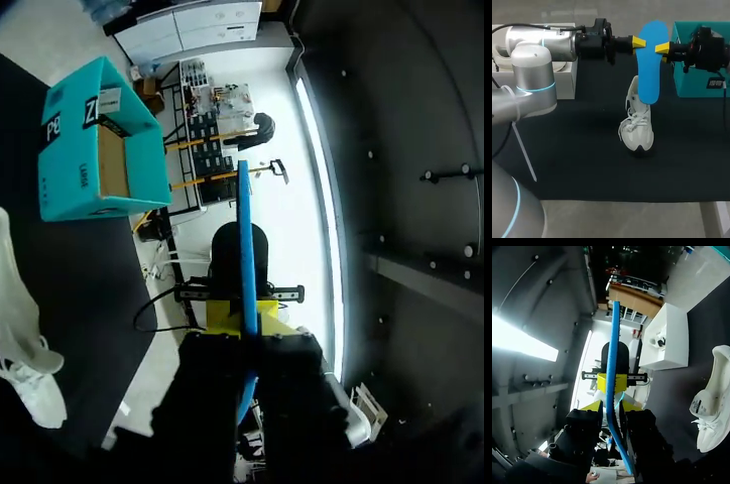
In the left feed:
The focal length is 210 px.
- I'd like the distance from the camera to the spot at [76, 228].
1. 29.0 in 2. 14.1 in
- 2
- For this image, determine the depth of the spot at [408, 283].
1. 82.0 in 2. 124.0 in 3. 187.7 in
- 1
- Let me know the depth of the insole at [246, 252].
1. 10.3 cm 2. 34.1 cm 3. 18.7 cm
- 1
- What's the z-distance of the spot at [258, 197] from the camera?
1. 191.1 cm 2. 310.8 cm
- 2
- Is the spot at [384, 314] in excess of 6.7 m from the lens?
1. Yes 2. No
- 2
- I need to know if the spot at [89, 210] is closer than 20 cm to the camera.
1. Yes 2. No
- 2
